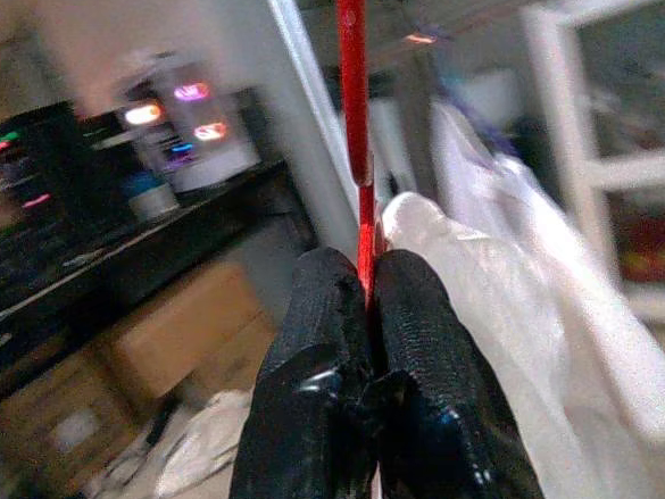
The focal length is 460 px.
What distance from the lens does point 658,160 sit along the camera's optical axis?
36.41 inches

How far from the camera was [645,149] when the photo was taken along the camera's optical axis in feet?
3.115

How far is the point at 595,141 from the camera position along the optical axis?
977 millimetres

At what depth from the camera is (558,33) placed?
3.001 ft

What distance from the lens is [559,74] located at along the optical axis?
94.5 cm

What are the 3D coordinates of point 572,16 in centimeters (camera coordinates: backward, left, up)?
(-89.0, -47.1, 45.8)

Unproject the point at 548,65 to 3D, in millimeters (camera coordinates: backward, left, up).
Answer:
(-948, -450, 384)

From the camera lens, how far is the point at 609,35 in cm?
89.1

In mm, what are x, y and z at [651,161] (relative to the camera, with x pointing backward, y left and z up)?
(-932, -650, 179)

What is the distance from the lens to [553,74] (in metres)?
0.949

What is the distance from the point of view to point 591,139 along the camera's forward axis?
97.4cm

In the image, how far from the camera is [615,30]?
883mm
